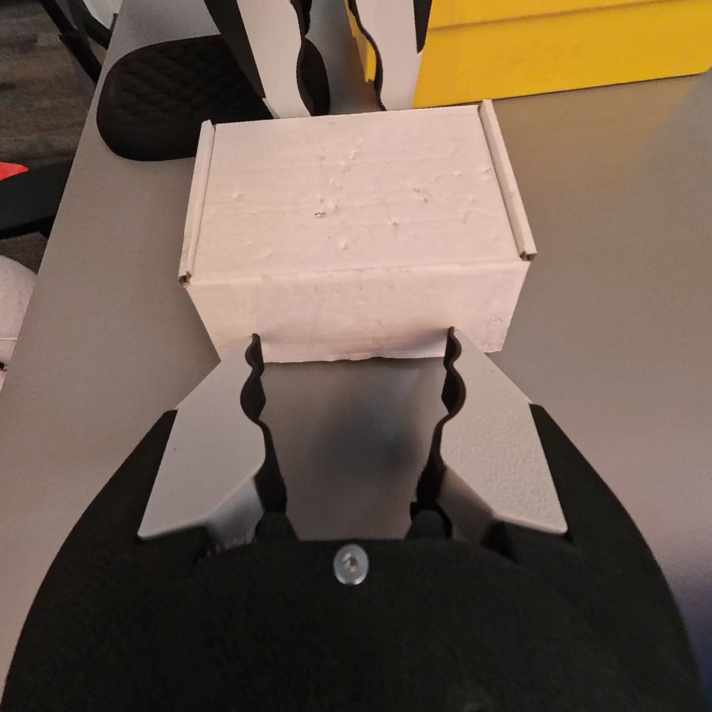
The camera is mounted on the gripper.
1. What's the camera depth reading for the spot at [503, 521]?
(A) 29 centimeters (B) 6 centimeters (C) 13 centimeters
(B) 6 centimeters
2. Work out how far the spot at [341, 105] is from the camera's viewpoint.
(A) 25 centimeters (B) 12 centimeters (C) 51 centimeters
(A) 25 centimeters
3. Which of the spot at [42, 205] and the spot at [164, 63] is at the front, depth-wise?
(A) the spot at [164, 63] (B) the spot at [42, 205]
(A) the spot at [164, 63]
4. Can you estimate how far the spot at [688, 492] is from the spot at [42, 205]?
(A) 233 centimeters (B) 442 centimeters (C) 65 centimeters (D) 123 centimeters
(C) 65 centimeters
